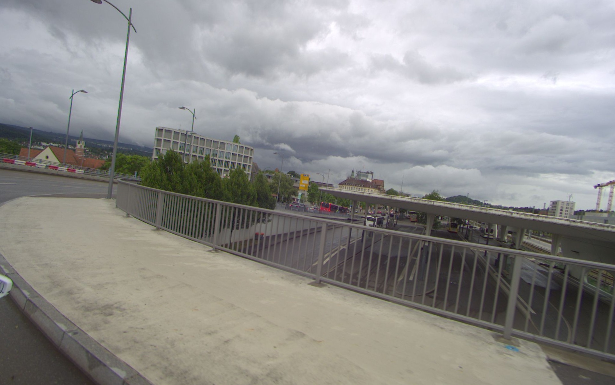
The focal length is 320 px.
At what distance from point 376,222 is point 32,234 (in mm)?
72803

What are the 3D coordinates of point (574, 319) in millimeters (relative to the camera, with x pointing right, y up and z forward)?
(22039, -9407, 26259)

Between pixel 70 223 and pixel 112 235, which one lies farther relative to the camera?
pixel 70 223

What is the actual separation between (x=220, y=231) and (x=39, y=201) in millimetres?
9299

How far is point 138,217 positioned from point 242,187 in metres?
21.6

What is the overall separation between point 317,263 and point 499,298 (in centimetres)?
1752

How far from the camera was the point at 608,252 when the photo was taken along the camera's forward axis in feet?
128

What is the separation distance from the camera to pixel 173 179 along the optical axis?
18822 mm

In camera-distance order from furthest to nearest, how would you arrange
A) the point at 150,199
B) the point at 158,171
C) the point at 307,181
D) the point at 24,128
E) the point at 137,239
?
the point at 307,181 → the point at 24,128 → the point at 158,171 → the point at 150,199 → the point at 137,239

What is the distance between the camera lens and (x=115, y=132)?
14.6 m

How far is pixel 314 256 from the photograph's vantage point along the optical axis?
1471 inches

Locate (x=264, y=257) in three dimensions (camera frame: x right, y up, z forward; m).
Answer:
(-4.57, -5.62, 32.72)

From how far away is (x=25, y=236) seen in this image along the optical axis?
5897 mm

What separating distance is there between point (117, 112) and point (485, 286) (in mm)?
36104

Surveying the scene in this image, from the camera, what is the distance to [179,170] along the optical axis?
63.5ft

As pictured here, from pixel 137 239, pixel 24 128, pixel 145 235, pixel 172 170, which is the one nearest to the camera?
pixel 137 239

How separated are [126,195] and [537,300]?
35.4 meters

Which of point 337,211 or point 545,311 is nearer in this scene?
point 545,311

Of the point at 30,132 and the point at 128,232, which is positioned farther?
the point at 30,132

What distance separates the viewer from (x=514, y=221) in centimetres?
2139

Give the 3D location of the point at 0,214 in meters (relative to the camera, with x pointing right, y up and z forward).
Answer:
(-7.72, -0.33, 7.91)

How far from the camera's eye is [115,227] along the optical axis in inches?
306

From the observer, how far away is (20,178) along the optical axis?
22669mm
